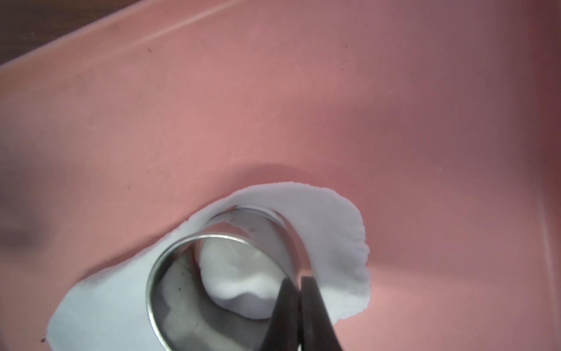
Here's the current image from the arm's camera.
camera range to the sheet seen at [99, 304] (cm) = 13
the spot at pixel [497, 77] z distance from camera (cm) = 10
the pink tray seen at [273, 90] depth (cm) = 11
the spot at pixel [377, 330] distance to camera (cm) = 12
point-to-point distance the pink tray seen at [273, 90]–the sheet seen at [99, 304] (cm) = 17
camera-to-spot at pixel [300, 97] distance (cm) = 11
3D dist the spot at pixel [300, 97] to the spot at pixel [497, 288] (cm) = 15
